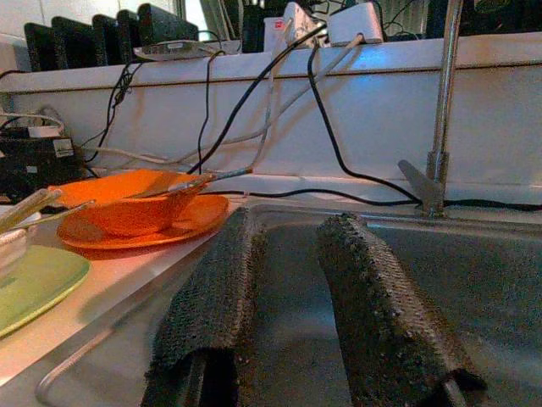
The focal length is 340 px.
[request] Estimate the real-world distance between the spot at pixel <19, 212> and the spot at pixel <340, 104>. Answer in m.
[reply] 0.436 m
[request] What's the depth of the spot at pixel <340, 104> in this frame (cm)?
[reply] 51.4 cm
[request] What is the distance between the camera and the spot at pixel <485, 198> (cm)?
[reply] 48.5 cm
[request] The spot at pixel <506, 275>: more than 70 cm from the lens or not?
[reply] nope
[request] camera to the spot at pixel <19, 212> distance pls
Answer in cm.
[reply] 18.8 cm
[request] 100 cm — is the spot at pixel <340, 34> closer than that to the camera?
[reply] yep
